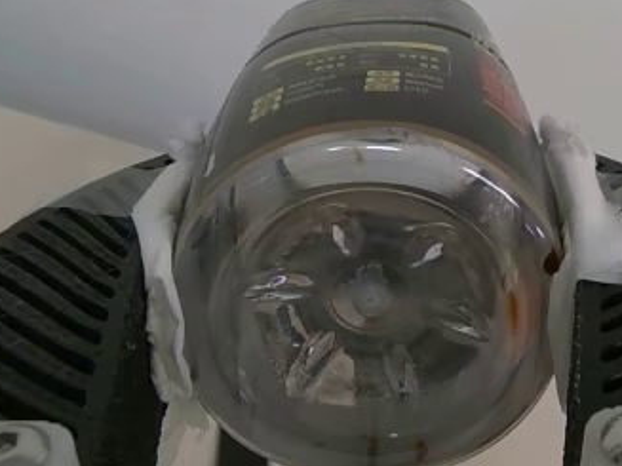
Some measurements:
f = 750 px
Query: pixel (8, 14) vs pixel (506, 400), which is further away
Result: pixel (8, 14)
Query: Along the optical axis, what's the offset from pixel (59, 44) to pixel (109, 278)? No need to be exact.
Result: -32 cm
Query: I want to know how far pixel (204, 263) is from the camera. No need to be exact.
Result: 10 cm
